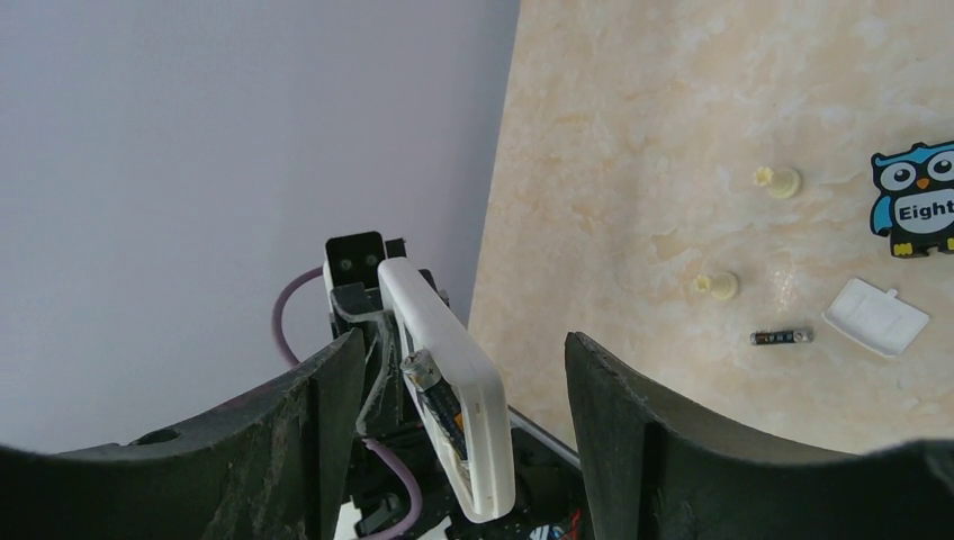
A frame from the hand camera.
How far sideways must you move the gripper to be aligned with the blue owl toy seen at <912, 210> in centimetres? Roughly 27.4cm right for the blue owl toy seen at <912, 210>.
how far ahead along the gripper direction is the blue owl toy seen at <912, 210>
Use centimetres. About 14.0cm, forward only.
